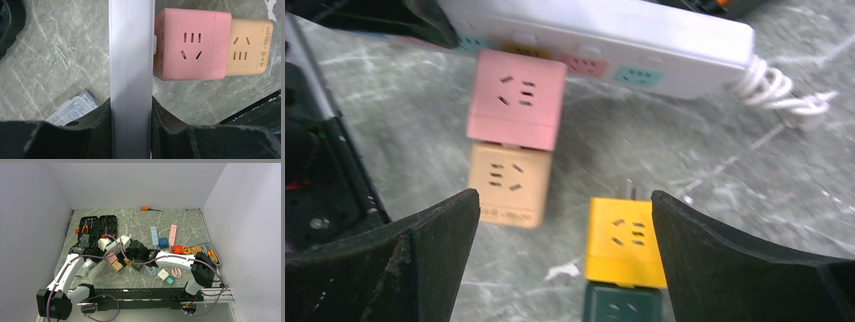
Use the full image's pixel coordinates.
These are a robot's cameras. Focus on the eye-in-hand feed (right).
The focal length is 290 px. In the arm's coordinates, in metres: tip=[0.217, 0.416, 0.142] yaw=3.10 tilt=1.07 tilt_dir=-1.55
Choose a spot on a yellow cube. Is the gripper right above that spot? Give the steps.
Yellow cube: at (620, 241)
Where the gripper would land: (584, 206)
Offset right in the image ≈ 0.031 m
Offset up in the image ≈ -0.027 m
Image right, in the arm's axes = (cos(yaw), sin(yaw)) = (cos(3.10), sin(3.10)) = (-0.999, 0.042)
Image up, in the arm's axes = (-sin(yaw), cos(yaw)) = (-0.042, -0.999)
Move = offset right · image right + offset up · image up = 0.031 · (-0.999, 0.042) + (-0.027) · (-0.042, -0.999) = (-0.030, 0.028) m
Target = tip + move = (0.217, 0.416) + (-0.030, 0.028) = (0.187, 0.444) m
Length of the move = √((-0.030)² + 0.028²) = 0.041 m
Lined up (within 0.02 m)? 0.041 ≥ 0.02, so no
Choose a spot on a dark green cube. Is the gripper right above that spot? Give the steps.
Dark green cube: at (622, 304)
Where the gripper would land: (584, 206)
Offset right in the image ≈ 0.032 m
Offset up in the image ≈ -0.071 m
Image right, in the arm's axes = (cos(yaw), sin(yaw)) = (cos(3.10), sin(3.10)) = (-0.999, 0.042)
Image up, in the arm's axes = (-sin(yaw), cos(yaw)) = (-0.042, -0.999)
Move = offset right · image right + offset up · image up = 0.032 · (-0.999, 0.042) + (-0.071) · (-0.042, -0.999) = (-0.029, 0.072) m
Target = tip + move = (0.217, 0.416) + (-0.029, 0.072) = (0.188, 0.488) m
Length of the move = √((-0.029)² + 0.072²) = 0.078 m
Lined up (within 0.02 m)? 0.078 ≥ 0.02, so no
